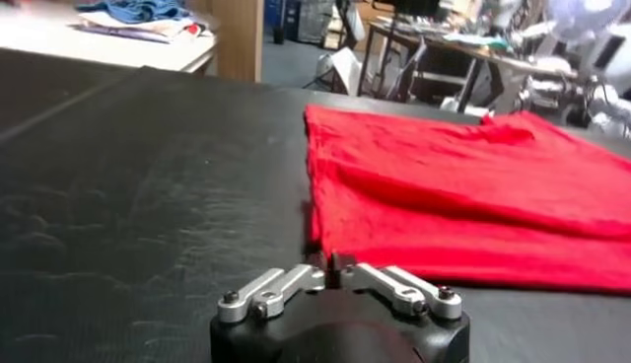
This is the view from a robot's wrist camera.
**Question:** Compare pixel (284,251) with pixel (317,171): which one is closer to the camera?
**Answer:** Of the two, pixel (284,251) and pixel (317,171), the one nearest the camera is pixel (284,251).

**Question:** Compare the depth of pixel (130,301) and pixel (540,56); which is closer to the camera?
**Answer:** Of the two, pixel (130,301) and pixel (540,56), the one nearest the camera is pixel (130,301).

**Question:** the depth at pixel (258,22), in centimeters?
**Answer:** Along the camera's viewing axis, pixel (258,22) is 90cm out.

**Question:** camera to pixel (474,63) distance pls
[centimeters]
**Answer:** Pixel (474,63) sits 228cm from the camera.

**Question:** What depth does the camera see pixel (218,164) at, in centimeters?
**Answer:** The camera depth at pixel (218,164) is 32cm.

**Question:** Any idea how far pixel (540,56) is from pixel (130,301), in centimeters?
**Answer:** The estimated distance from pixel (130,301) to pixel (540,56) is 191cm.

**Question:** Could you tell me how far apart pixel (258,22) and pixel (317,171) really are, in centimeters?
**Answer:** The direct distance between pixel (258,22) and pixel (317,171) works out to 75cm.

